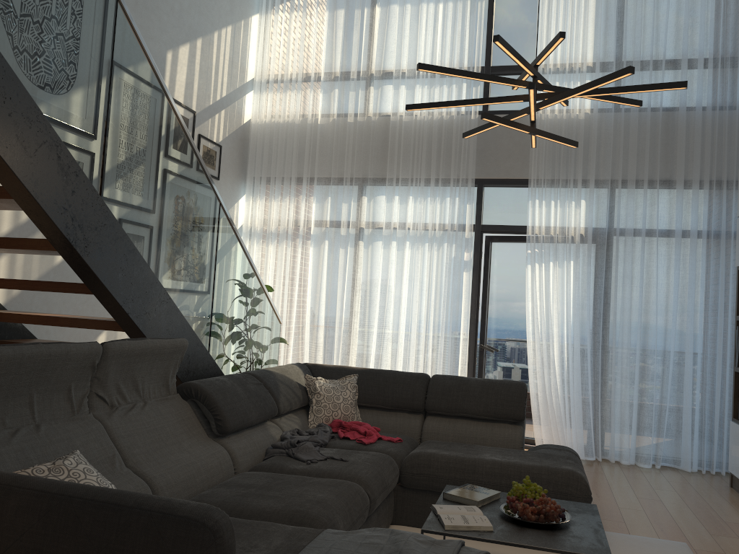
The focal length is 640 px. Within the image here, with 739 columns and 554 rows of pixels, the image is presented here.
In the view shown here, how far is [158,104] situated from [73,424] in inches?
62.5

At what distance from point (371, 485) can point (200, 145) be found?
3.80 m

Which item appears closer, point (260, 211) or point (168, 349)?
point (168, 349)

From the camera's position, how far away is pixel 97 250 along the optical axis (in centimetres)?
270

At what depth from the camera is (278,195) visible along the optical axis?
638 cm

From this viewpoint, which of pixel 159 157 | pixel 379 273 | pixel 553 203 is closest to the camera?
pixel 159 157

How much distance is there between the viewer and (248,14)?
6.52 m

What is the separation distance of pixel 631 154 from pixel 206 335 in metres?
3.96

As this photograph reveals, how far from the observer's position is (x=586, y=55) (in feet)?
18.6

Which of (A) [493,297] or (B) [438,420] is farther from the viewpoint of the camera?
(A) [493,297]

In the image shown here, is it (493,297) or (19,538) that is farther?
(493,297)

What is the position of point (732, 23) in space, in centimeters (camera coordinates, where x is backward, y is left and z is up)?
(-551, -312, 219)

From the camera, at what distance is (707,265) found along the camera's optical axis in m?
5.45

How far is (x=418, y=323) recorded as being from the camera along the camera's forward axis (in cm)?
602

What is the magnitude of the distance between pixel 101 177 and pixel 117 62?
0.52 m

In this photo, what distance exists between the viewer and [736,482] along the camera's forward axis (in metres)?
4.79

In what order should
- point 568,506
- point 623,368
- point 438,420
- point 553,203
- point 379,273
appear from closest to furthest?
point 568,506, point 438,420, point 623,368, point 553,203, point 379,273

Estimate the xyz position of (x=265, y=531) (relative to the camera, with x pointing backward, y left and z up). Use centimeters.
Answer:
(-215, 35, -86)

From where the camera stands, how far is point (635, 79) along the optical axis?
5.58m

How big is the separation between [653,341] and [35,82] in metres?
4.89

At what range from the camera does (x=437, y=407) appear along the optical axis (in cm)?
419

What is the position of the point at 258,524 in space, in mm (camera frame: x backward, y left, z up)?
(-2220, 387, -860)

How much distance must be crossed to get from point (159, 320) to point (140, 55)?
4.15 ft
